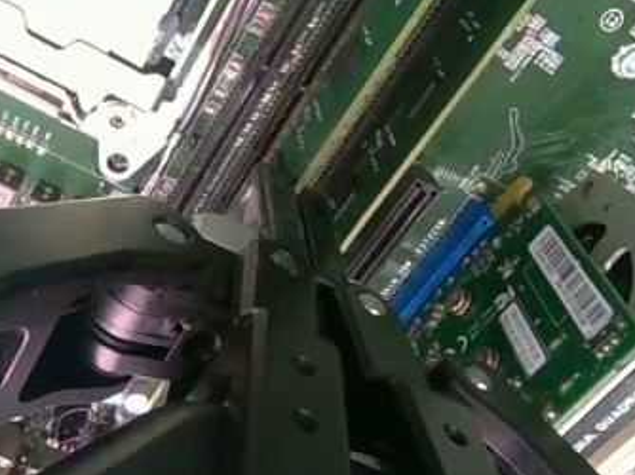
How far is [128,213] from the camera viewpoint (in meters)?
0.113

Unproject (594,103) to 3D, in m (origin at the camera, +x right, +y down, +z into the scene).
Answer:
(0.066, -0.032, 0.189)

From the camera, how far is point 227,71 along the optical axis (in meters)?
0.176

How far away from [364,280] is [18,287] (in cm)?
12.8

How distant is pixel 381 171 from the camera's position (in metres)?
0.171

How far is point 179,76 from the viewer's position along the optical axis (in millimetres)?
174

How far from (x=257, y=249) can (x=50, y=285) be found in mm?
46

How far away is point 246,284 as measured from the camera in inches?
4.81

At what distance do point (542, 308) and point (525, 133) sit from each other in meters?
0.051

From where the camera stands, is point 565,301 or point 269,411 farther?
point 565,301

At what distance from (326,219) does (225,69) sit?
44 mm

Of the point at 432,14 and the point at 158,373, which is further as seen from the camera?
the point at 432,14

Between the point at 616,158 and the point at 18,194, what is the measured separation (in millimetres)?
152

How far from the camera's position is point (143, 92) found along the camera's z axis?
0.568 ft

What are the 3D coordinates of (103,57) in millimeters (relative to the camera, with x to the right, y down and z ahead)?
(-49, -41, 167)

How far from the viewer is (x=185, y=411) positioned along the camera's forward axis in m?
0.087

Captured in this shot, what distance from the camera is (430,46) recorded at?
0.563 feet

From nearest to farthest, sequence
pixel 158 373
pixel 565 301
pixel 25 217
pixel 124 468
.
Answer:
pixel 124 468
pixel 25 217
pixel 158 373
pixel 565 301

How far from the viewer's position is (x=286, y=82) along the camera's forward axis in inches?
7.04

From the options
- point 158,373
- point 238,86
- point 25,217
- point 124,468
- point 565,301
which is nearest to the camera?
point 124,468

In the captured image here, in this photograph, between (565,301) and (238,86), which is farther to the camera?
(238,86)

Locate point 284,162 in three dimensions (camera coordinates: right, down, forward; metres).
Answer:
(-0.008, -0.018, 0.181)

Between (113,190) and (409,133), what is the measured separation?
7.8cm
